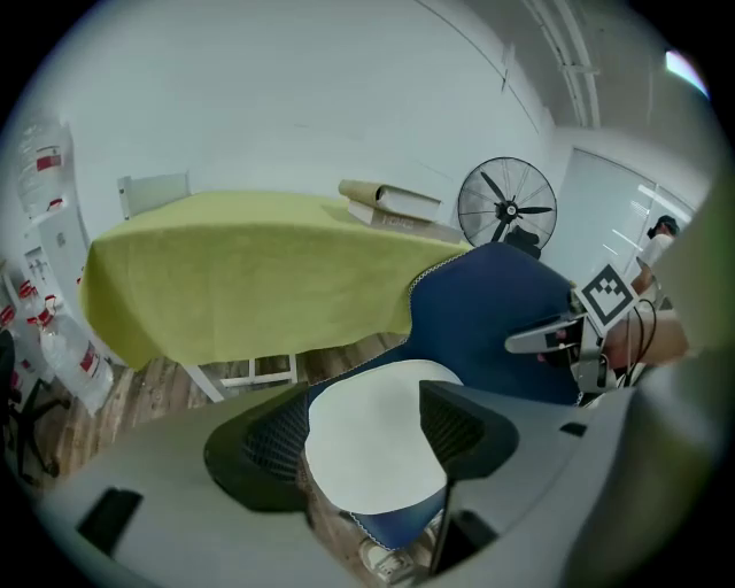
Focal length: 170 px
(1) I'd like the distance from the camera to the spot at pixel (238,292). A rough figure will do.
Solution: roughly 0.27m
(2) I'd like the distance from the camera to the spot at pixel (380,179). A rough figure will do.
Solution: roughly 0.90m
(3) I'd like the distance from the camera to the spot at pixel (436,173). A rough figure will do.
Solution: roughly 1.00m
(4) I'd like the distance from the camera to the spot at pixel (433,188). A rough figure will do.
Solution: roughly 1.07m
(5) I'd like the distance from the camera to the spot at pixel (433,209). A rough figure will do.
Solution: roughly 0.34m
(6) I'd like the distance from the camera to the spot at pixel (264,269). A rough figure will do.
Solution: roughly 0.27m
